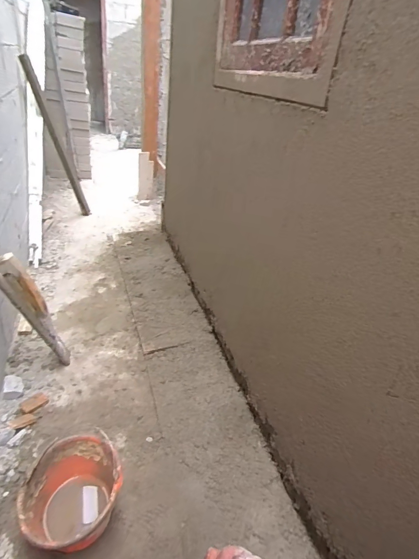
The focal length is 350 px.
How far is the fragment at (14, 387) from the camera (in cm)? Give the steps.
Edge pixels: (12, 374), (12, 399)
Physical size ~ 8.5 cm
Size in pixels = 399 - 374 = 25 px
Depth = focal length * physical size / size in pixels = 350 * 8.5 / 25 = 119.0 cm
